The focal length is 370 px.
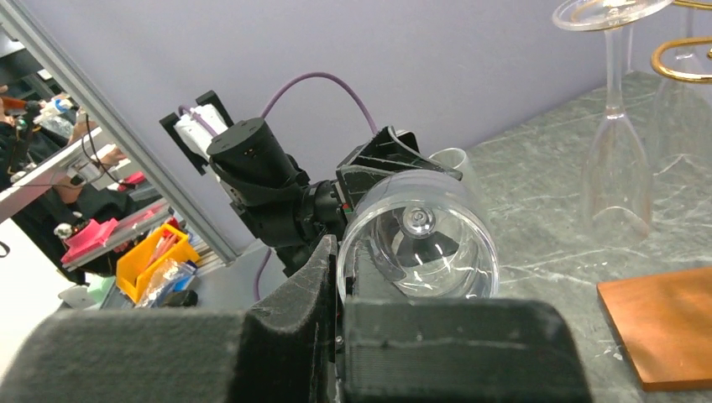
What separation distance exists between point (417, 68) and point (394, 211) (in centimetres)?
64.0

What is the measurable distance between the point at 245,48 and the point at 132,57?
196 mm

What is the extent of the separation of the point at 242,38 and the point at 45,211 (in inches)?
40.11

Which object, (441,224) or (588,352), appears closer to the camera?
(441,224)

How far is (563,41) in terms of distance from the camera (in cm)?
75.1

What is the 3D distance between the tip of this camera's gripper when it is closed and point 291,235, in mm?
201

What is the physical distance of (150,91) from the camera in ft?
2.19

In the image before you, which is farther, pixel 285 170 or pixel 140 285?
pixel 140 285

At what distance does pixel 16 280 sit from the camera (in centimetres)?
241.6

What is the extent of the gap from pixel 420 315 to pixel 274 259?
78.4 cm

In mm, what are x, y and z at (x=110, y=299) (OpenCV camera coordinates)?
(-1651, 651, 2358)

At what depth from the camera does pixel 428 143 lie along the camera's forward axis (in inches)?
32.21

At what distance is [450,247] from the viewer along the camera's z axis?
0.520ft

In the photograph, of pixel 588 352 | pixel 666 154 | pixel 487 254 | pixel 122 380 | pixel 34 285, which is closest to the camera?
pixel 122 380

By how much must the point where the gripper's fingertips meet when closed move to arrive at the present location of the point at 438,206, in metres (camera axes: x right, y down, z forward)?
(0.037, -0.016, 0.002)

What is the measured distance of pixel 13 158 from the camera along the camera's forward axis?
40.09 inches

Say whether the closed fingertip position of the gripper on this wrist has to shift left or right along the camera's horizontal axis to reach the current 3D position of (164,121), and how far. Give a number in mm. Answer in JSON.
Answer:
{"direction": "left", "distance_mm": 279}

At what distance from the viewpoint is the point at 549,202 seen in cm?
59.1

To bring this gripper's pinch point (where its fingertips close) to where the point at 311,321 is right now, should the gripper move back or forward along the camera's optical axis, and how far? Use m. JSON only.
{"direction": "back", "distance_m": 0.085}

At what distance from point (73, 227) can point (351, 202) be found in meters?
1.37

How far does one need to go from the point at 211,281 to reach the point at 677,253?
2.732 ft

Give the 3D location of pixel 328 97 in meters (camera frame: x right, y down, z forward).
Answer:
(-0.068, -0.205, 0.732)

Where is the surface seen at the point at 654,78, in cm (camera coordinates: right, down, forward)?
(59.2, -24.6, 73.0)

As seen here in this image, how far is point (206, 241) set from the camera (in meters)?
0.82

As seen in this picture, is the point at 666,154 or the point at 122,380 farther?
the point at 666,154

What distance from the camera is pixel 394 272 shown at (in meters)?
0.16

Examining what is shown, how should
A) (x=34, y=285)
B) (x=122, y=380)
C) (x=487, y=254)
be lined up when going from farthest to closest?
(x=34, y=285)
(x=487, y=254)
(x=122, y=380)
